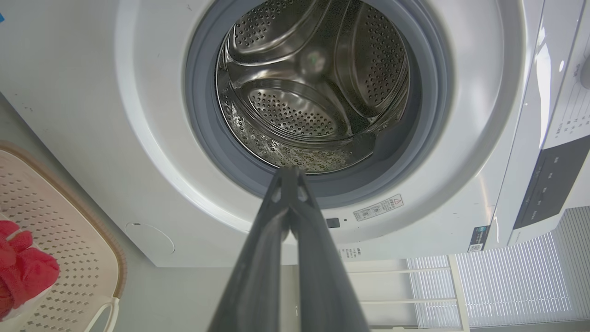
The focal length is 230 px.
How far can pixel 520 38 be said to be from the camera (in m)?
0.218

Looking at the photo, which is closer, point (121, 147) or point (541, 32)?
point (541, 32)

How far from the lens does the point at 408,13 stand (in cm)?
23.3

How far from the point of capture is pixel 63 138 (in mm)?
357

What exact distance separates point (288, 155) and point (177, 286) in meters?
0.493

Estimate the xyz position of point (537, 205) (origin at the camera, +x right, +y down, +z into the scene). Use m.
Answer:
(0.373, 0.069, 0.331)

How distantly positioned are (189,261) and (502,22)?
2.129 ft

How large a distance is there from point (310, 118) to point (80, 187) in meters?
0.586

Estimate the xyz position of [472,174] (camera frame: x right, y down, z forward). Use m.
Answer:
(0.245, 0.019, 0.308)

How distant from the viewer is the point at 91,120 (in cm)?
32.9

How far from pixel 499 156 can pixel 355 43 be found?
435 millimetres

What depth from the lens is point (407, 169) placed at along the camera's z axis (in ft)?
1.096

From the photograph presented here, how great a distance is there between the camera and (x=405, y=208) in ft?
1.220

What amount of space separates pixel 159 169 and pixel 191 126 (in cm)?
9.6

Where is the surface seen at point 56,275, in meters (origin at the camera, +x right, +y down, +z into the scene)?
(-0.376, 0.182, 0.340)

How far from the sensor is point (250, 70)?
0.668 meters

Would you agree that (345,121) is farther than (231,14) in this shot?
Yes

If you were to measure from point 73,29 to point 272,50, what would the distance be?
443mm

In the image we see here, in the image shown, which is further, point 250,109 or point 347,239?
point 250,109

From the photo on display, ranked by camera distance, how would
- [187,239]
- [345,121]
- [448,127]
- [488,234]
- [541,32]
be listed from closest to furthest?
[541,32] < [448,127] < [488,234] < [187,239] < [345,121]

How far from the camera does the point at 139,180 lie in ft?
1.266

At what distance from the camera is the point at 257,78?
67.5cm

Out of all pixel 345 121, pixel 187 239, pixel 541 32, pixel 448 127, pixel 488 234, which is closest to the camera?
pixel 541 32
